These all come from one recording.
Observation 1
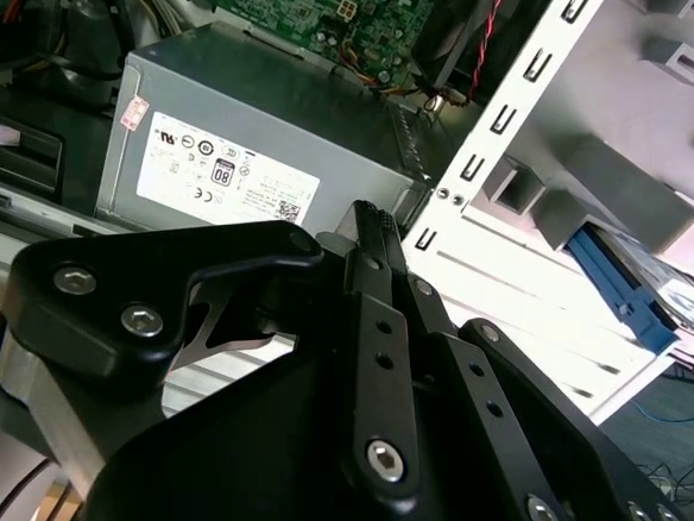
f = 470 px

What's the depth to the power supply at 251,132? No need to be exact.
20cm.
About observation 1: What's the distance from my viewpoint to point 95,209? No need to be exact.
22cm.
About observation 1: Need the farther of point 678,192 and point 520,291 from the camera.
Point 520,291.
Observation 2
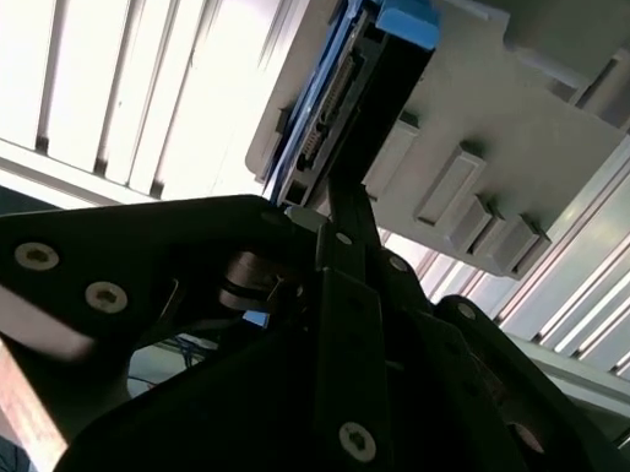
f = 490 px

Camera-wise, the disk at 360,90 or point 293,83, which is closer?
The disk at 360,90.
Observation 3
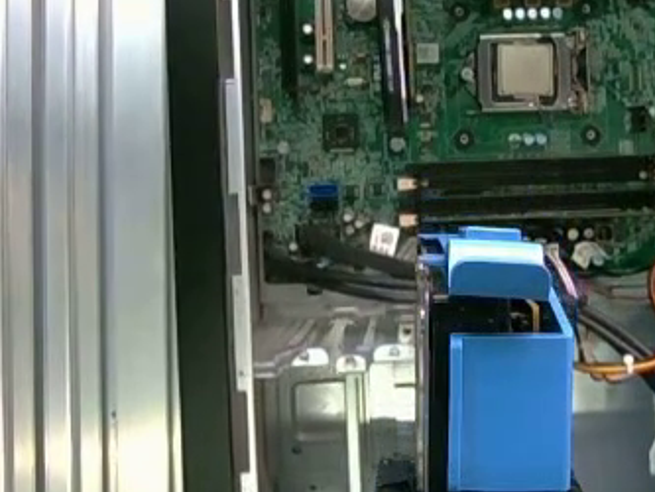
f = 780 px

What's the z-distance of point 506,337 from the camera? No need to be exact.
12cm.
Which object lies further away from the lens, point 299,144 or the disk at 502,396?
Point 299,144.
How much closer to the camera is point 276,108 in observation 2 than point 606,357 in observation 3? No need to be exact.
10cm.
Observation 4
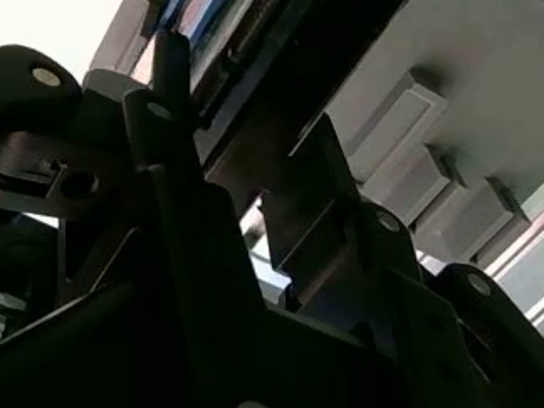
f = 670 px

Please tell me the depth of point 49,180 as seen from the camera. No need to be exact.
10cm.
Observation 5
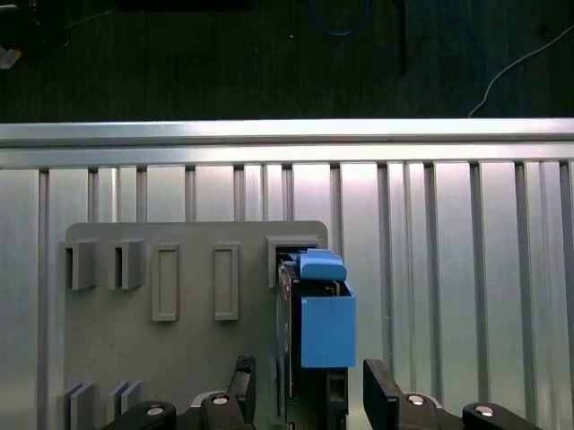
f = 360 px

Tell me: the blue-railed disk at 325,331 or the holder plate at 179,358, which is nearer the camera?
The blue-railed disk.
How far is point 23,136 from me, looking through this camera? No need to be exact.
28cm.
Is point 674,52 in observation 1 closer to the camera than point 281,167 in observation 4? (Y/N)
N.
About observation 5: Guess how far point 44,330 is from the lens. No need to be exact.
28cm.
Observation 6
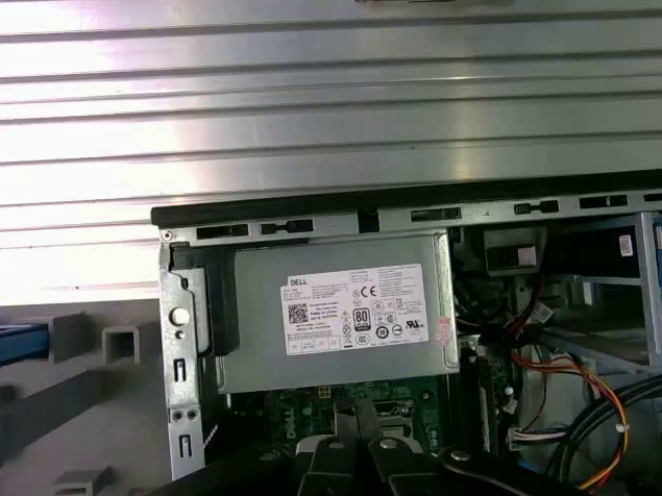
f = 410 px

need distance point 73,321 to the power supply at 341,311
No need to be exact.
27cm.
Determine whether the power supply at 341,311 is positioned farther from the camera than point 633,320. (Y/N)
N.
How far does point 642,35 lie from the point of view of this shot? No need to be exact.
40cm.
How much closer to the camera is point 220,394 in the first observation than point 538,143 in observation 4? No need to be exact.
23cm.
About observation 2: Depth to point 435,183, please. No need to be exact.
31cm.
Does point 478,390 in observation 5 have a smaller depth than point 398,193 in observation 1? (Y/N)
N.
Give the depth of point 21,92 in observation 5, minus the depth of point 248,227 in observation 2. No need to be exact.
98cm.
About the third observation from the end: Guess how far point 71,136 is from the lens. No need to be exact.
10cm.
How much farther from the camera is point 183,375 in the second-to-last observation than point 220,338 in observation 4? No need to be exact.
20cm.
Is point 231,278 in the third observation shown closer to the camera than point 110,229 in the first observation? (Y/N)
N.
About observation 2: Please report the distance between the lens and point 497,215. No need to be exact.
31cm.
